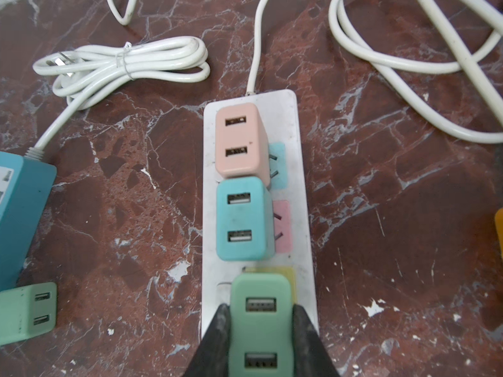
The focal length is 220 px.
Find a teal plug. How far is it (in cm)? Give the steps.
Location: (241, 217)
Endpoints: (245, 177), (245, 260)
Size in the image = 260 - 177 = 83 px
Physical size ≈ 4.0 cm
Distance from the camera = focal length · physical size / size in the image = 220 · 4.0 / 83 = 10.6 cm
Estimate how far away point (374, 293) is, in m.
0.158
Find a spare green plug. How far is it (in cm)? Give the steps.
Location: (20, 314)
Endpoints: (12, 288), (24, 339)
Size in the image = √((24 - 12)² + (339 - 288)²) = 52 px
Physical size ≈ 4.2 cm
Distance from the camera = focal length · physical size / size in the image = 220 · 4.2 / 52 = 17.8 cm
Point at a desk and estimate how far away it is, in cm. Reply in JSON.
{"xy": [390, 198], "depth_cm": 16.9}
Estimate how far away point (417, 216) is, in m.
0.163
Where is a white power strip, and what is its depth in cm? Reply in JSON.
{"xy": [303, 230], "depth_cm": 14.7}
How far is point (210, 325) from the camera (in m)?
0.080
